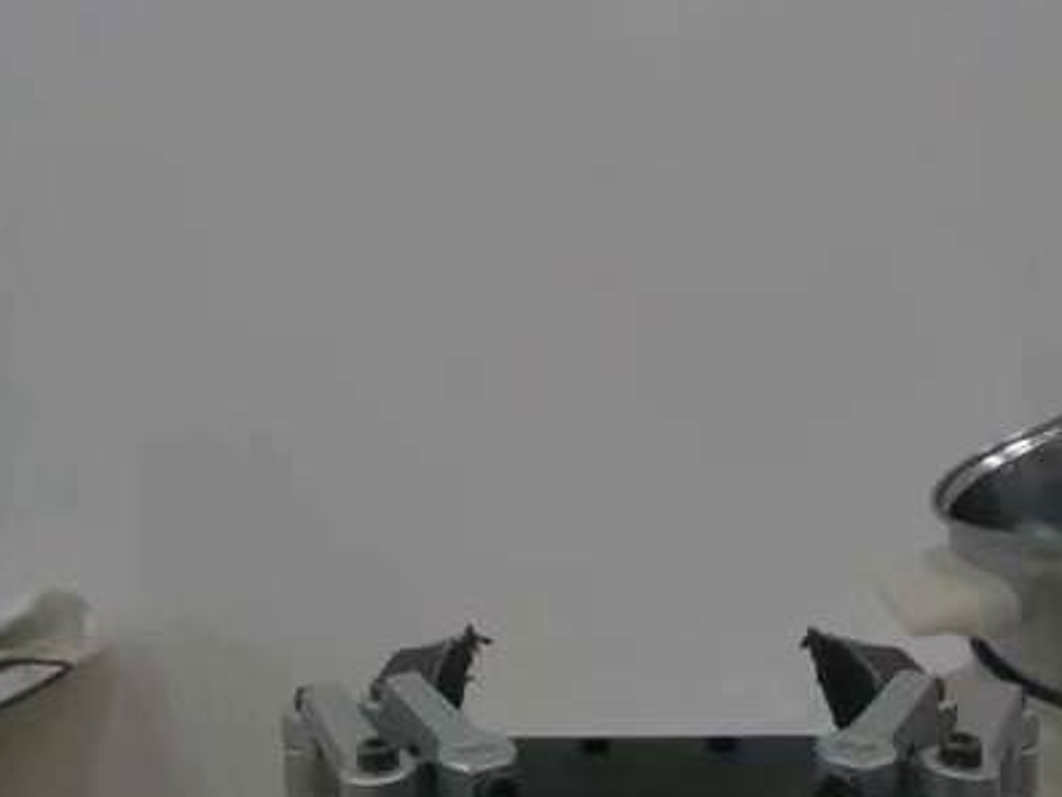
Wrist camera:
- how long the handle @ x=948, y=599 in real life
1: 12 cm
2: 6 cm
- 2
